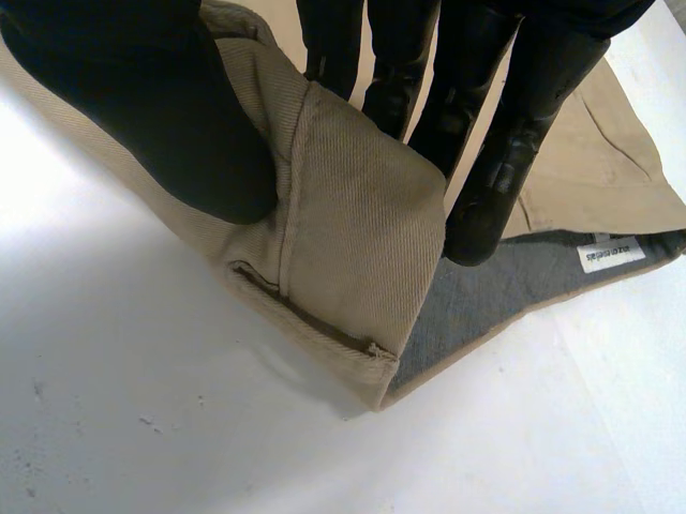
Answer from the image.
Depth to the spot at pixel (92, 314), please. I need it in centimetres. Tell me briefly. The spot at pixel (92, 314) is at a depth of 13.2 cm.
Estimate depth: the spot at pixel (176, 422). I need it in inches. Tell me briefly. The range from the camera to the spot at pixel (176, 422) is 5.2 in.
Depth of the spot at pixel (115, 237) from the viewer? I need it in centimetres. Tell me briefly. From the viewpoint of this photo, the spot at pixel (115, 237) is 14.2 cm away.
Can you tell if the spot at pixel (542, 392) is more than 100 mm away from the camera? yes
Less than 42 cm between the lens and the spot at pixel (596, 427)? yes
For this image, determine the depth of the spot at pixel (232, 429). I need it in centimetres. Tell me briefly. From the lens, the spot at pixel (232, 429) is about 13.8 cm away.
